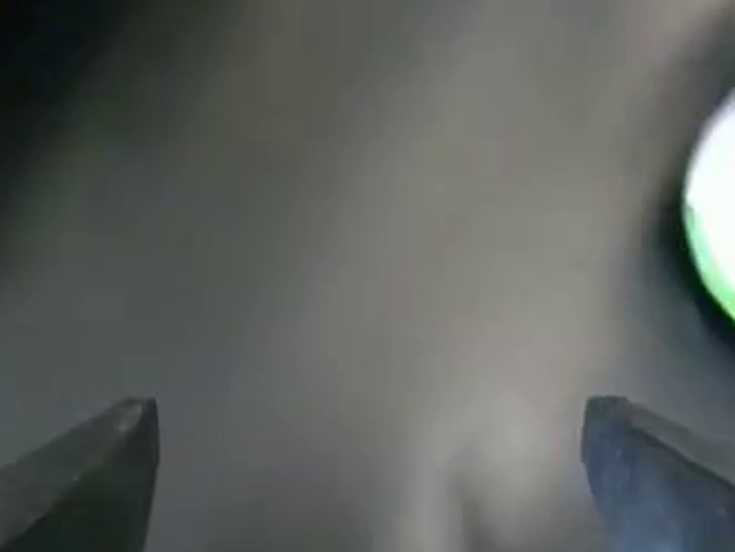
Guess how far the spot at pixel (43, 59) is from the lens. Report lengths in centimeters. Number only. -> 22
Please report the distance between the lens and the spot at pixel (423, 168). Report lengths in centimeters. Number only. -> 21
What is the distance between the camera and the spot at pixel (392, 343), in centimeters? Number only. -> 19
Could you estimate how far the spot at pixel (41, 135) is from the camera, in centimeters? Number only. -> 21
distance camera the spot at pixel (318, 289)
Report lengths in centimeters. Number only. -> 19
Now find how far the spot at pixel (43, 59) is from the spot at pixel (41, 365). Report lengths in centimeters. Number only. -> 10
